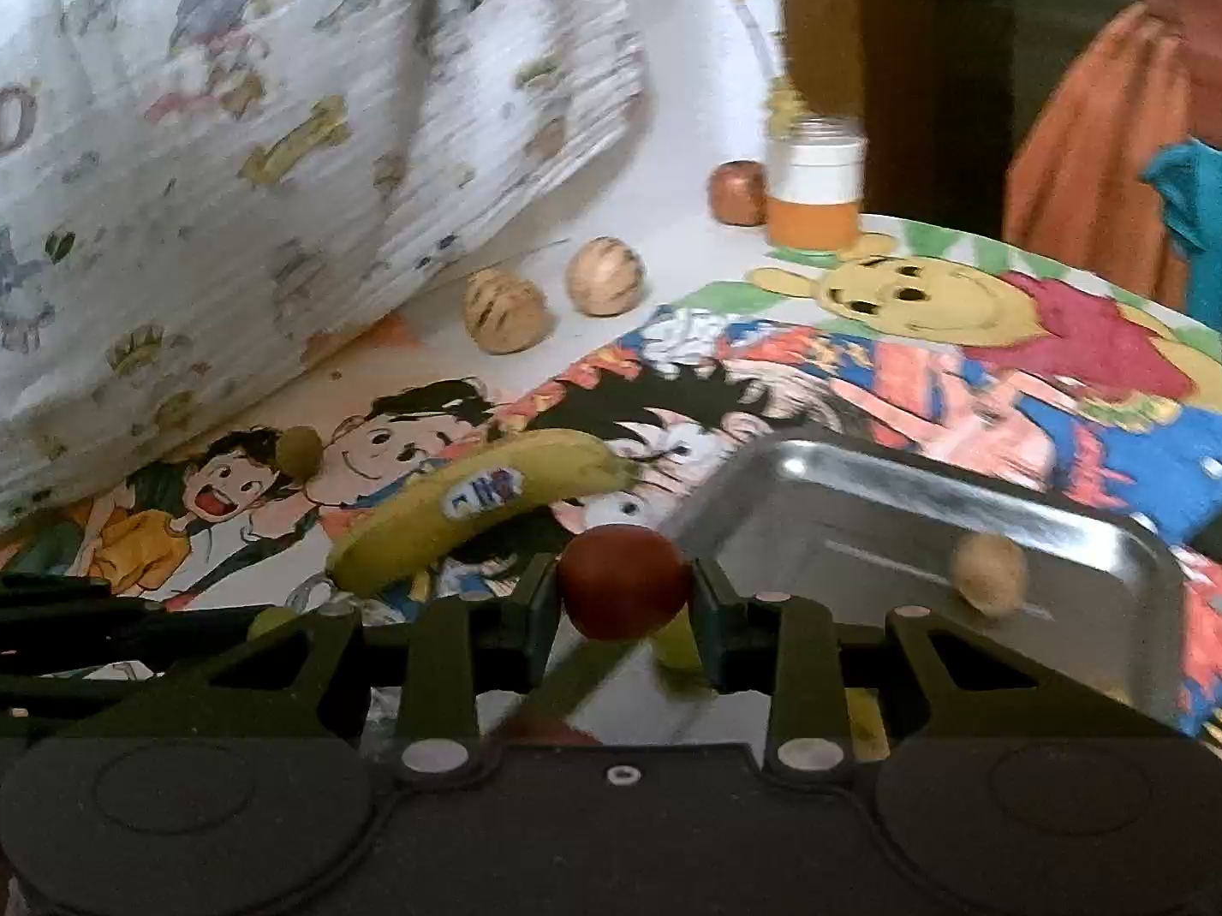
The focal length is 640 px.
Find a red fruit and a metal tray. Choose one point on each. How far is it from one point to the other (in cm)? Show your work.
Red fruit: at (623, 578), depth: about 12.8 cm
Metal tray: at (847, 524), depth: about 24.6 cm
Offset across the image: about 9.1 cm
Depth offset = 24.6 - 12.8 = 11.8 cm
Straight-line distance = sqrt(offset across the image^2 + depth offset^2) = sqrt(9.1^2 + 11.8^2) = 14.9 cm
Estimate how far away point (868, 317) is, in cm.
39.2
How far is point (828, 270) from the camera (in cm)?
46.4
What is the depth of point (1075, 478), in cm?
22.9
